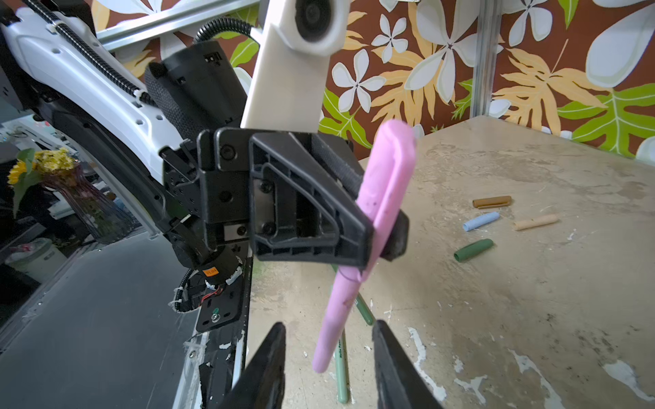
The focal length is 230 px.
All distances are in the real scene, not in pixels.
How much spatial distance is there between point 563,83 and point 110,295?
3.529 feet

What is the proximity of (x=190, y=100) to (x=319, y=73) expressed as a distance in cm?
10.4

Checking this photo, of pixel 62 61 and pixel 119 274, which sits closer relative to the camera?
pixel 62 61

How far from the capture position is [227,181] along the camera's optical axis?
124 mm

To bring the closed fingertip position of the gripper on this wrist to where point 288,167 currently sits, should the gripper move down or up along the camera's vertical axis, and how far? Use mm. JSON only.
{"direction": "up", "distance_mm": 66}

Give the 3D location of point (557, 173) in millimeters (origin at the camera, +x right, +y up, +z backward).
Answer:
(425, 51, -423)

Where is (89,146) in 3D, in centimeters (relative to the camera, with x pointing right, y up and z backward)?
(-30.2, 6.7, -29.2)

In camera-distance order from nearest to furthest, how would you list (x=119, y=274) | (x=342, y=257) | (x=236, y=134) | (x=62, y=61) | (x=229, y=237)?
(x=342, y=257) → (x=236, y=134) → (x=229, y=237) → (x=62, y=61) → (x=119, y=274)

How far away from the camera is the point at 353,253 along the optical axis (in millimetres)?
81

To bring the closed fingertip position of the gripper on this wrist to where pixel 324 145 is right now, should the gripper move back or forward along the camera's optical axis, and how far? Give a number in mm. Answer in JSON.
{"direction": "forward", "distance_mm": 34}

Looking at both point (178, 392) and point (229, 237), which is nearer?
point (229, 237)

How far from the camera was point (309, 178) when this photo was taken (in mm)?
94

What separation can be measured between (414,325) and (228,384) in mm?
250

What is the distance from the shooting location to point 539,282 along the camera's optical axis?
289 mm

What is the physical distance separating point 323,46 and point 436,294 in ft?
1.02

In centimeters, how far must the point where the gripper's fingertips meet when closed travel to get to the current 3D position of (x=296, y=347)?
25.8

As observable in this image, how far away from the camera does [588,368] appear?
0.722ft

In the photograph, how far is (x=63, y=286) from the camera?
0.58m

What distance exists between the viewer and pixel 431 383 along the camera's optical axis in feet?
0.80

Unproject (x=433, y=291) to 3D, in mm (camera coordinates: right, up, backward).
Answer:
(147, -114, -318)

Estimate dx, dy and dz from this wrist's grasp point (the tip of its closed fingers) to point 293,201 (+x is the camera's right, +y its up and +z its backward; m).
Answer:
(-0.017, 0.051, -0.030)

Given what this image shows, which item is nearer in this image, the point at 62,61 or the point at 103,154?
the point at 62,61

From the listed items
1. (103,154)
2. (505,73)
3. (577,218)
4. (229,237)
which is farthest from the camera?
(505,73)

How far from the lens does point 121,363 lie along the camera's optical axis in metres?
0.36

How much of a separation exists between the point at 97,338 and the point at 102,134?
0.36m

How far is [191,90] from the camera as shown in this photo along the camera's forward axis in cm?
17.0

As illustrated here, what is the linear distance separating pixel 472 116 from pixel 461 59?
171 millimetres
